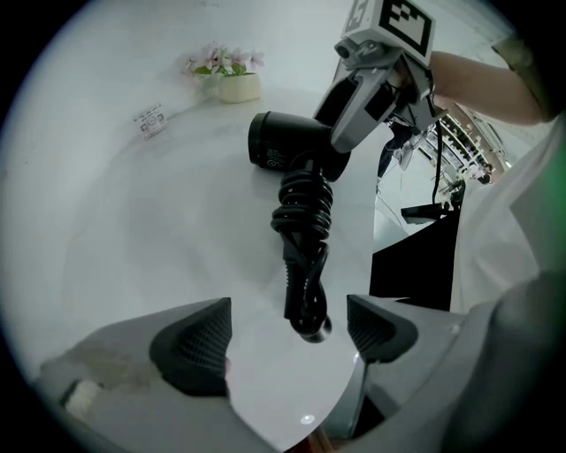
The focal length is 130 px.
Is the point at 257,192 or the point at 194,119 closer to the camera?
the point at 257,192

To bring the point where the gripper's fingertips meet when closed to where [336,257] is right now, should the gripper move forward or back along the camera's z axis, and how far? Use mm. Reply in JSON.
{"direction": "forward", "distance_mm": 39}

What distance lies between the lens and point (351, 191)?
19.3 cm

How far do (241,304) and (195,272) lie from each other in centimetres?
5.9

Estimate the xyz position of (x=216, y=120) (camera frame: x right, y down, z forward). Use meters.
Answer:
(-0.155, -0.243, 0.232)

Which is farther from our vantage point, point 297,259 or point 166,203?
point 166,203

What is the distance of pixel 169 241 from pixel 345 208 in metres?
0.230

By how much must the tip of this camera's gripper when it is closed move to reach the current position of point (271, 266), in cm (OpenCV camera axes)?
(-2.2, -1.2, 2.9)

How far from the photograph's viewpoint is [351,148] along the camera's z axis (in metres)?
0.110

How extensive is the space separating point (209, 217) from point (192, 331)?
0.135m

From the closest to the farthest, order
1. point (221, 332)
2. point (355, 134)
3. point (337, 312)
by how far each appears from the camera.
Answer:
point (221, 332) → point (355, 134) → point (337, 312)

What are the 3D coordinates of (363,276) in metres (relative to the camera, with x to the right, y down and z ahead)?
(0.095, 0.059, 0.143)

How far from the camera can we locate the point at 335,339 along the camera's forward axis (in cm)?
11.3

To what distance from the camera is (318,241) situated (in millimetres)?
101

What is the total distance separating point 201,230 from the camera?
0.141 metres

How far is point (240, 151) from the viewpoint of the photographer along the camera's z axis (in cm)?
20.2

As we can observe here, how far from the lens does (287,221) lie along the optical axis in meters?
0.101

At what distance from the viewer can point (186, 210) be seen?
14.7 cm

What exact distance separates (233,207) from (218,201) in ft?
0.077

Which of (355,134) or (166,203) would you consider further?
(166,203)

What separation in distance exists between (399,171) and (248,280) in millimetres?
2267

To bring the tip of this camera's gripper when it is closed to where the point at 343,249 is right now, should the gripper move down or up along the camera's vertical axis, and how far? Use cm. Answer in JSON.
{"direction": "up", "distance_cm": 2.7}

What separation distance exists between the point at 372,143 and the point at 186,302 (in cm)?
47.4

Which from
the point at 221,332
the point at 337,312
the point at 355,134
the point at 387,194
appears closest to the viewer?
the point at 221,332

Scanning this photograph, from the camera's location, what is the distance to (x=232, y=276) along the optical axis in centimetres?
12.8

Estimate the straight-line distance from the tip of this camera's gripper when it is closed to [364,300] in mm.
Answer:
61

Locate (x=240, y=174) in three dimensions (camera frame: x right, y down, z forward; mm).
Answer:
(-66, -79, 184)
